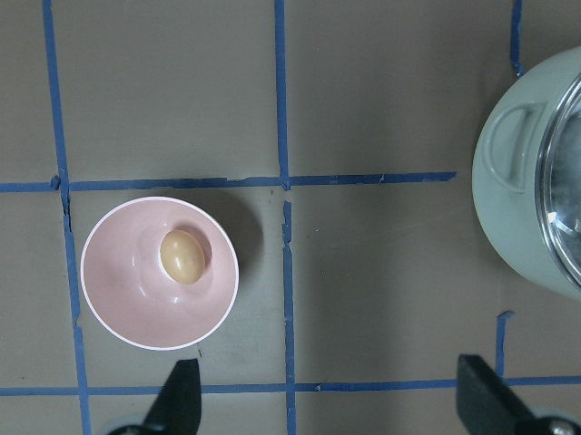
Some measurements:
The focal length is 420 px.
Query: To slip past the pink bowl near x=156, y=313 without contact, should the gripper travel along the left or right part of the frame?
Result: right
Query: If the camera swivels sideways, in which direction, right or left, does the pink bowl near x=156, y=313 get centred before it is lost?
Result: left
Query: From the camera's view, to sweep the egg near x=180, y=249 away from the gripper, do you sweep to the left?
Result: yes
